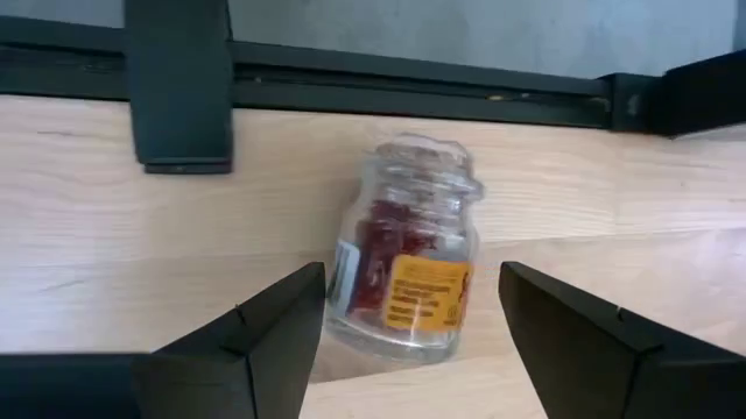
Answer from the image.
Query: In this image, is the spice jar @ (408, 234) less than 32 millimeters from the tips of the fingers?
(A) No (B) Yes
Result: (B) Yes
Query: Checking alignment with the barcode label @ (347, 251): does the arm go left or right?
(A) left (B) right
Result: (A) left
